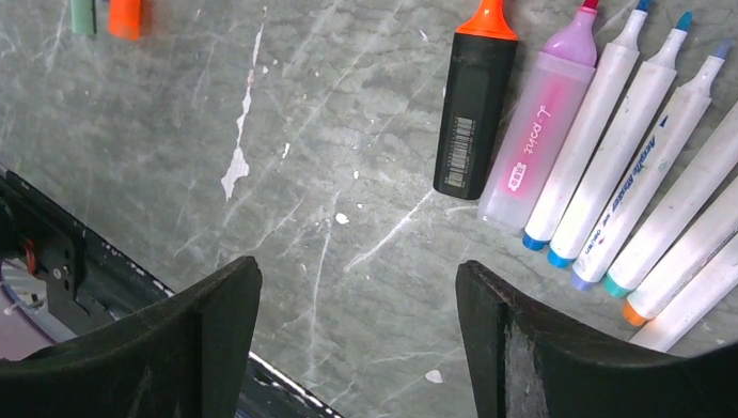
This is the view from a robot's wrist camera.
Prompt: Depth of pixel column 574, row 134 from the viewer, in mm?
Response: ~191 millimetres.

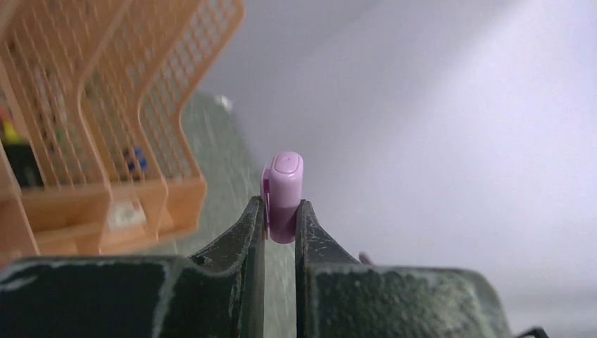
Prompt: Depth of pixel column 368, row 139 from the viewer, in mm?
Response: ~815 millimetres.

